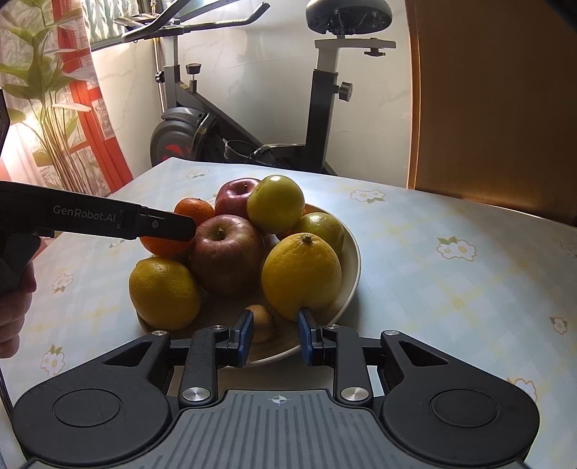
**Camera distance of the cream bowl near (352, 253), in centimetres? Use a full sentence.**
From where the picture was taken, the cream bowl near (352, 253) is about 21.3 cm away.

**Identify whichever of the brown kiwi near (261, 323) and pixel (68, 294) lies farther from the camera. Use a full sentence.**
Measured from the camera, the farther of the brown kiwi near (261, 323) and pixel (68, 294) is pixel (68, 294).

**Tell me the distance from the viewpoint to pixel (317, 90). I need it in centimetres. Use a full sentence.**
In this image, the depth of pixel (317, 90) is roughly 61.4 cm.

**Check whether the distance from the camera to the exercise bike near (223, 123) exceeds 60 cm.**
yes

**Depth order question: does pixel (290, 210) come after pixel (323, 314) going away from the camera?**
yes

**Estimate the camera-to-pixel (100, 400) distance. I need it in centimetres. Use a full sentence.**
The z-distance from the camera to pixel (100, 400) is 4.6 cm.

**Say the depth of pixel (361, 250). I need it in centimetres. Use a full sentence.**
The camera is separated from pixel (361, 250) by 25.2 cm.

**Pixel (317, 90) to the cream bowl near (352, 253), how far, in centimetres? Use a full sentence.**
The Euclidean distance from pixel (317, 90) to the cream bowl near (352, 253) measures 58.6 cm.

